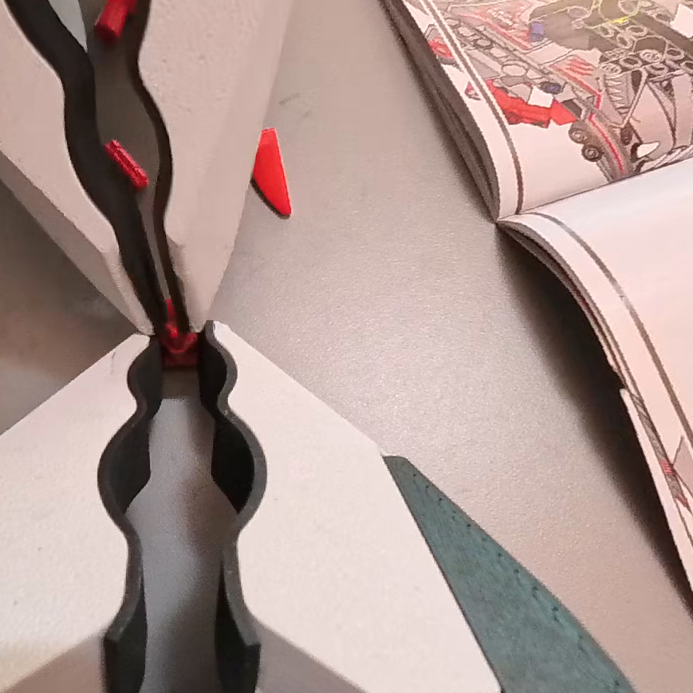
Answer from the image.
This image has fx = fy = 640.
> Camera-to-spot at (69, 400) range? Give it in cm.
9.8 centimetres
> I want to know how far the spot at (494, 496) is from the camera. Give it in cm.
14.9 centimetres
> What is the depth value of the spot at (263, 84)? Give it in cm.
10.0 centimetres
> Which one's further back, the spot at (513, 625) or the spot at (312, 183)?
The spot at (312, 183)
